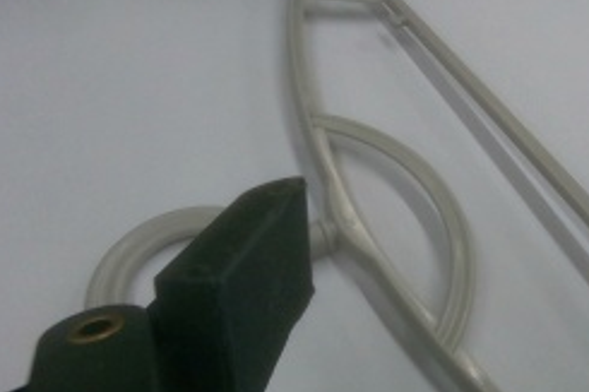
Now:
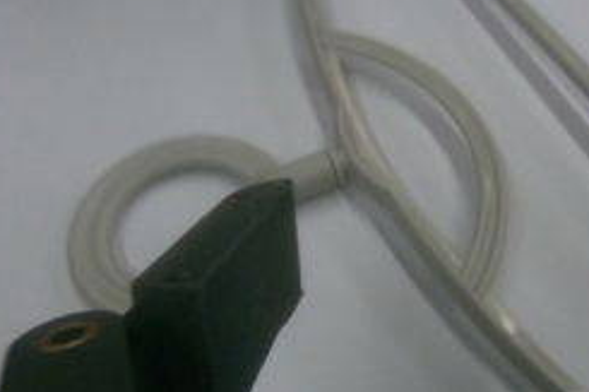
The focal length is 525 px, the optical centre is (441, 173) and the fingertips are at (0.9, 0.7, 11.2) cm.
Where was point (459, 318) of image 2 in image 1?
[436, 371]
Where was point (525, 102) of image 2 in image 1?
[490, 179]
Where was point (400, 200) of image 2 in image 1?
[381, 265]
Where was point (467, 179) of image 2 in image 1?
[440, 246]
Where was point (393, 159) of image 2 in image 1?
[375, 229]
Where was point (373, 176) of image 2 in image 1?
[358, 244]
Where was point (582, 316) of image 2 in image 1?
[541, 368]
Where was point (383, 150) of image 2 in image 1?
[366, 220]
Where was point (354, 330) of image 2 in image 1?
[341, 383]
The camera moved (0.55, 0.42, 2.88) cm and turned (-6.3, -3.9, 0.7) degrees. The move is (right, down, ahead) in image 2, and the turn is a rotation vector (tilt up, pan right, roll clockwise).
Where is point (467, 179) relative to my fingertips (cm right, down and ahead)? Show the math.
Same point in image 1: (440, 246)
Lens distortion: small
Corrected for the turn = (440, 246) rotated by (6.3, 3.9, -0.7) degrees = (476, 188)
Parallax in x = 476 - 467 = 9 px, too small to triangulate
Depth ~ 19.3 cm
Right of the camera = (x - centre x) * depth / focal length = (467 - 441) * 19.3 / 525 = 1.0 cm
Down from the camera = (y - centre y) * depth / focal length = (179 - 173) * 19.3 / 525 = 0.2 cm
From the fingertips = (right, down, depth) - fingertips = (1.0, 0.2, 19.3) - (0.9, 0.7, 11.2) = (0.1, -0.5, 8.1) cm
If I closed now, would that point be between the fingertips? no
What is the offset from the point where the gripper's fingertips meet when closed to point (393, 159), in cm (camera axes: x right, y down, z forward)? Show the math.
Same point in image 1: (375, 229)
Lens distortion: small
Corrected for the turn = (375, 229) rotated by (6.3, 3.9, -0.7) degrees = (412, 171)
Parallax in x = 412 - 393 = 19 px
Pixels from centre = 412 - 441 = -29 px
Depth = (focal length * move right - pixels from centre * move ahead) / parallax = (525 * 0.55 - (-29) * 2.88) / 19 = (288.75 - (-83.52)) / 19 = 372.27 / 19 = 19.6 cm
Right of the camera = (x - centre x) * depth / focal length = (393 - 441) * 19.6 / 525 = -1.8 cm
Down from the camera = (y - centre y) * depth / focal length = (159 - 173) * 19.6 / 525 = -0.5 cm
From the fingertips = (right, down, depth) - fingertips = (-1.8, -0.5, 19.6) - (0.9, 0.7, 11.2) = (-2.7, -1.2, 8.4) cm
If I closed now, would that point be between the fingertips? no
